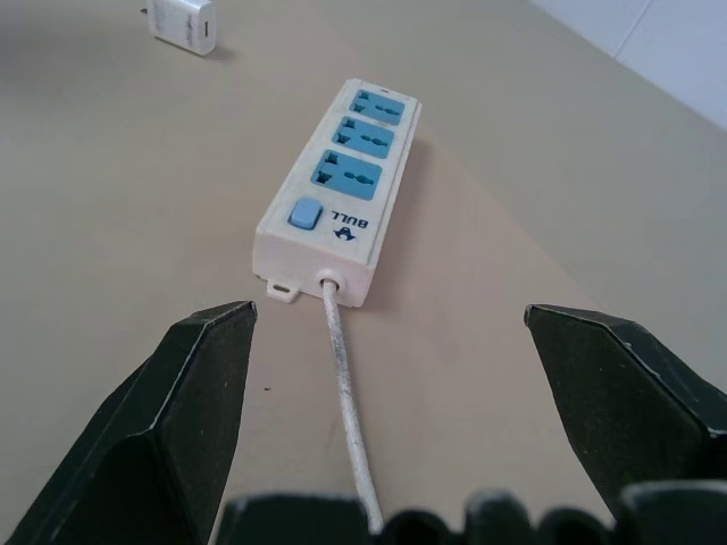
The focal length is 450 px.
- depth to the spot at pixel (208,371) (inches): 2.9
- measured depth of the spot at pixel (451,409) (inches): 8.3
- the spot at pixel (319,309) distance from viewpoint (inches): 9.2
- the spot at pixel (657,433) distance to camera (inches): 2.5
